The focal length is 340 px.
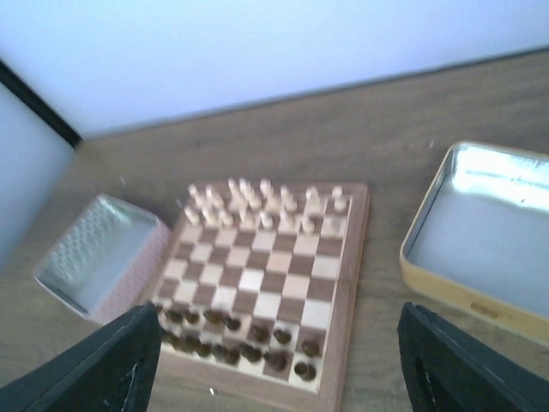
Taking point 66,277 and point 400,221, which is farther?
point 66,277

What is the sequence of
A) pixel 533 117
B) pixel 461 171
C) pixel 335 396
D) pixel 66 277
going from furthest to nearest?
pixel 66 277 → pixel 533 117 → pixel 461 171 → pixel 335 396

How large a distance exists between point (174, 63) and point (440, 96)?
504 millimetres

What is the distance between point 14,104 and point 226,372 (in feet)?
2.651

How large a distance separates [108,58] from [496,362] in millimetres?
807

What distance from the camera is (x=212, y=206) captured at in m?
0.527

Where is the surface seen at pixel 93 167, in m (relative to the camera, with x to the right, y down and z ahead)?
(-0.406, -0.087, 0.755)

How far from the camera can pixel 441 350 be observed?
0.234 ft

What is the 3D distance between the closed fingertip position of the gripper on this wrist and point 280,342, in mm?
296

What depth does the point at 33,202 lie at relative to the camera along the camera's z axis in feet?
2.635

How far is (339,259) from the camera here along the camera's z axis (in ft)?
1.327

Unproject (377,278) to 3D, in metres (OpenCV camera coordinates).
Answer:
(0.126, 0.087, 0.403)

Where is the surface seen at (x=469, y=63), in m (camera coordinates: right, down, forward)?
(0.348, -0.252, 0.585)

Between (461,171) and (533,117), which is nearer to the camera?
(461,171)

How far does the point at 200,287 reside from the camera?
17.60 inches

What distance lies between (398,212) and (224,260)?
9.56 inches

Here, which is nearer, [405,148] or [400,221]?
[400,221]

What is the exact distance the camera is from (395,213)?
44.4 cm

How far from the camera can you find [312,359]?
351 mm

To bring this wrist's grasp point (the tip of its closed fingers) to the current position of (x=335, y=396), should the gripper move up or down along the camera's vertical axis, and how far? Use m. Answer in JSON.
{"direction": "down", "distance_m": 0.152}

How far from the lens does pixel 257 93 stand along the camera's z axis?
27.95 inches

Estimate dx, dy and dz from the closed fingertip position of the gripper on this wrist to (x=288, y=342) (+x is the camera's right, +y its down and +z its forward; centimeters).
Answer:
(1.6, 11.6, 27.3)

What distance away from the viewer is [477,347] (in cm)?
6.6

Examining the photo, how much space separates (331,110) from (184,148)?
0.301 meters

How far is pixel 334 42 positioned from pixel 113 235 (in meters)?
0.527

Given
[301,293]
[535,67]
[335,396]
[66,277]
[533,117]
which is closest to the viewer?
[335,396]

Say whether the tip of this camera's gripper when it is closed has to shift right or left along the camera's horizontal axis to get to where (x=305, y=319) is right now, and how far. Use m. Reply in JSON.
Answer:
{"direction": "right", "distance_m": 0.036}
